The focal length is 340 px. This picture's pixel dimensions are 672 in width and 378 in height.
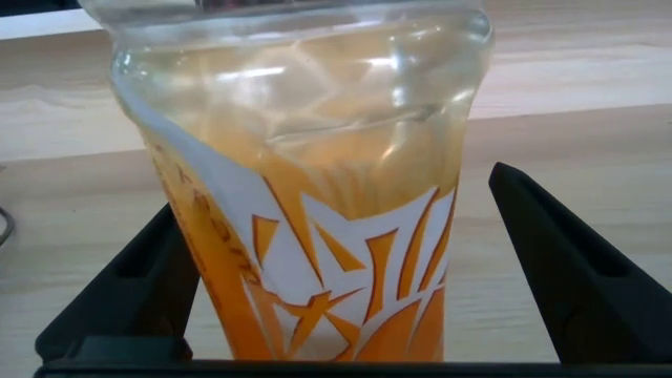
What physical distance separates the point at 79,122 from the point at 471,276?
1.740 feet

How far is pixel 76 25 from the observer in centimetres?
32.2

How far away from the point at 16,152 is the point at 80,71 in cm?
17.9

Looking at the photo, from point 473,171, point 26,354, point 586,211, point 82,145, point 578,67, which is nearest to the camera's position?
point 26,354

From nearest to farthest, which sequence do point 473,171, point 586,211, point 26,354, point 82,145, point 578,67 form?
point 26,354 → point 586,211 → point 473,171 → point 578,67 → point 82,145

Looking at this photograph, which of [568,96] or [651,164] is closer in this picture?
[651,164]

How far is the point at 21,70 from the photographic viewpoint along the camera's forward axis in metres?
0.439

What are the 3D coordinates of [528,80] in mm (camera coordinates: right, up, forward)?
(233, 131, 416)

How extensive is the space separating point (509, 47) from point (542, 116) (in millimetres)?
99

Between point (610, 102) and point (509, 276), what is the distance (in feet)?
1.184

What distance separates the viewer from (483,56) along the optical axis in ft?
1.320

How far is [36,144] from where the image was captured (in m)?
0.489

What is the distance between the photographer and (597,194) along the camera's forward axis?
28.1 centimetres

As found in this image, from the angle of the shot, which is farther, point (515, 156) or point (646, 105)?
point (646, 105)

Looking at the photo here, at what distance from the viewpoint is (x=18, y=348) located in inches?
8.01

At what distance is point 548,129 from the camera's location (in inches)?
15.60

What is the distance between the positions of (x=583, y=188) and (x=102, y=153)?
579 millimetres

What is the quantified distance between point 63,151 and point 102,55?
0.547ft

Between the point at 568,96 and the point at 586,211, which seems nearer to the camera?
the point at 586,211

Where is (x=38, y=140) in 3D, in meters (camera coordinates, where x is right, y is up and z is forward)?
(-0.425, 0.069, 0.485)

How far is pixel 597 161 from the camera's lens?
12.88 inches

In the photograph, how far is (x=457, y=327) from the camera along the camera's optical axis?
0.187m

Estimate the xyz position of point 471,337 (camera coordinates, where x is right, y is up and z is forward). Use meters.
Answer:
(0.071, -0.079, 0.180)
